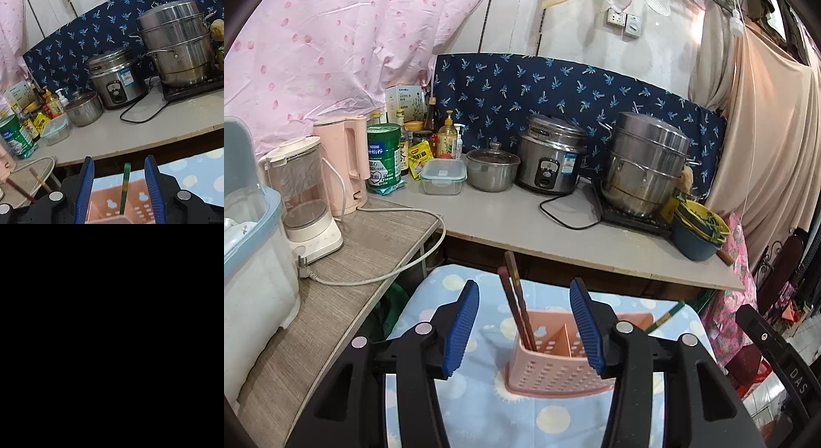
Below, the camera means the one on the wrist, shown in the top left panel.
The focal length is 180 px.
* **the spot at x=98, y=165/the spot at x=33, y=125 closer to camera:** The spot at x=98, y=165
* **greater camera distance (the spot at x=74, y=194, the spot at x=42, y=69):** The spot at x=42, y=69
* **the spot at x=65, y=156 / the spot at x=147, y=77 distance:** 692 mm
